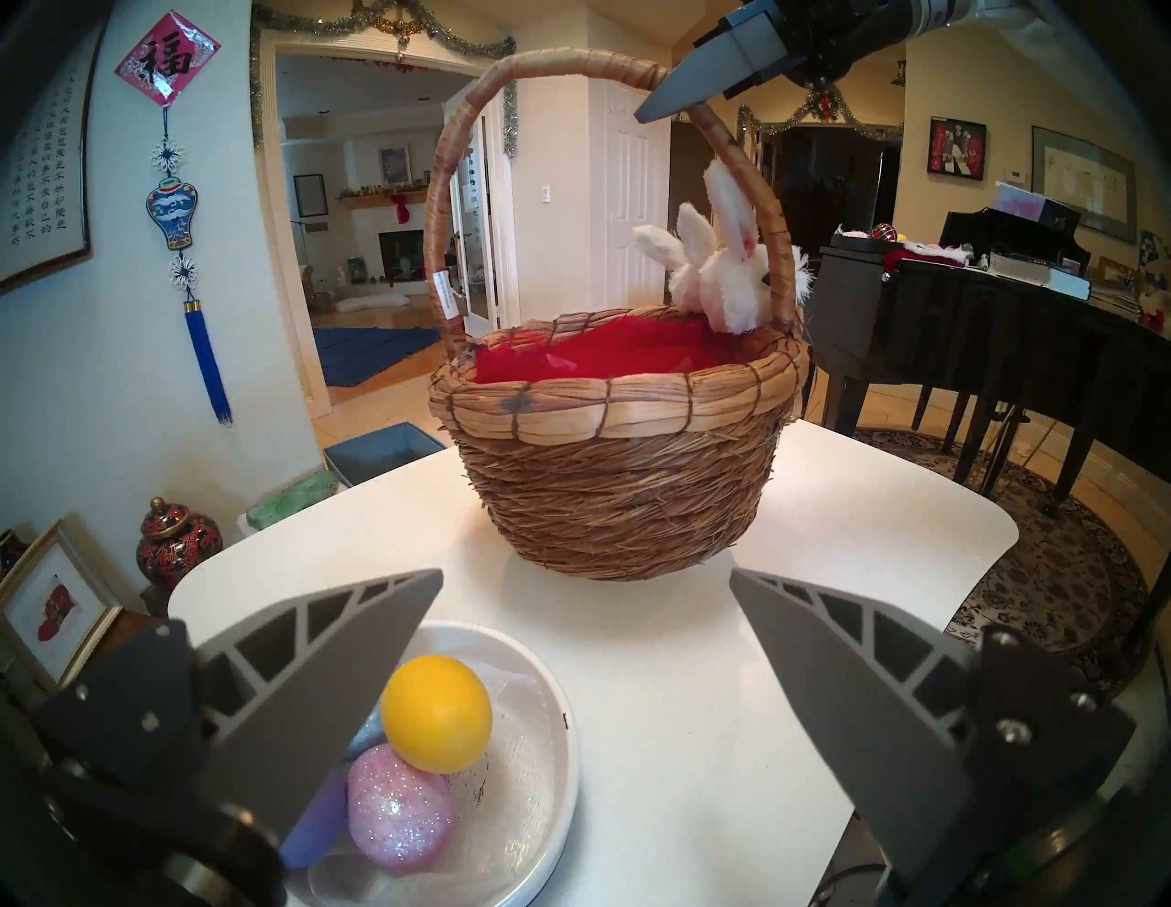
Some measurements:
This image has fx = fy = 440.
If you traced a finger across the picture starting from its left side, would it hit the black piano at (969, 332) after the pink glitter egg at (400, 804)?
Yes
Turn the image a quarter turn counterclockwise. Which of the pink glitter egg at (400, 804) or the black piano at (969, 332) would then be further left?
The black piano
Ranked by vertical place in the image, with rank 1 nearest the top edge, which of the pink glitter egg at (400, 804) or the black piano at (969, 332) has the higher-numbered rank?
The pink glitter egg
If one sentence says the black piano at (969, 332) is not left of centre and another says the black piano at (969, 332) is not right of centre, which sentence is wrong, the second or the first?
The second
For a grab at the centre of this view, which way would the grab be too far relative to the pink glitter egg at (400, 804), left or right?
Right
